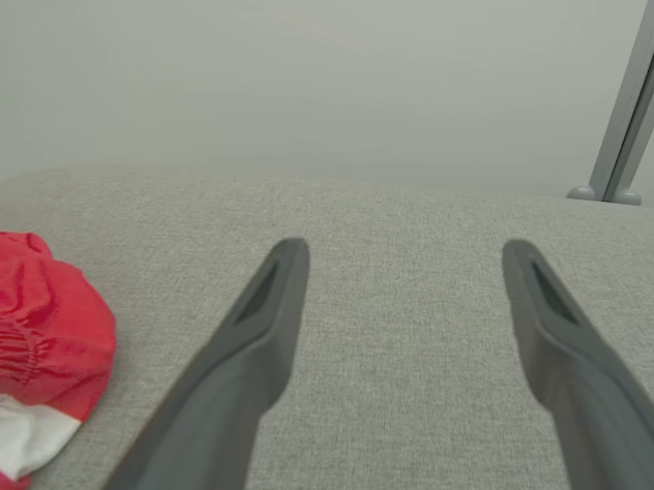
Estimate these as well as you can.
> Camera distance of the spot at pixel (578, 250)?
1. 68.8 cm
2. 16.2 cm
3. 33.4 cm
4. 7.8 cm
3
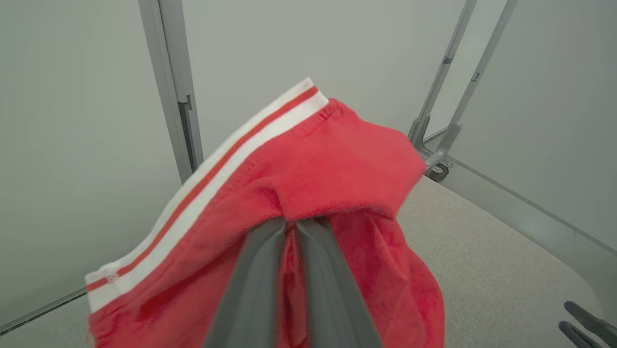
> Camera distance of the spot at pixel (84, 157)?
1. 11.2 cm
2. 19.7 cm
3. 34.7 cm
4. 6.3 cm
3
